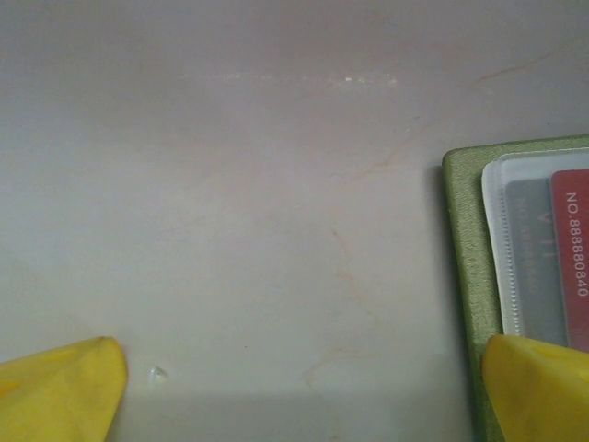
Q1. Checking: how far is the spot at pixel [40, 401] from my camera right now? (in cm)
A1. Looks like 6.7 cm.

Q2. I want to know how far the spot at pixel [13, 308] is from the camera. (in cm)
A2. 9.3 cm.

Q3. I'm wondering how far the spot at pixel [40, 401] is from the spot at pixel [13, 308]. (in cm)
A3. They're about 3.9 cm apart.

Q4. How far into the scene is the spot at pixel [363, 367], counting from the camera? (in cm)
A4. 9.9 cm from the camera.

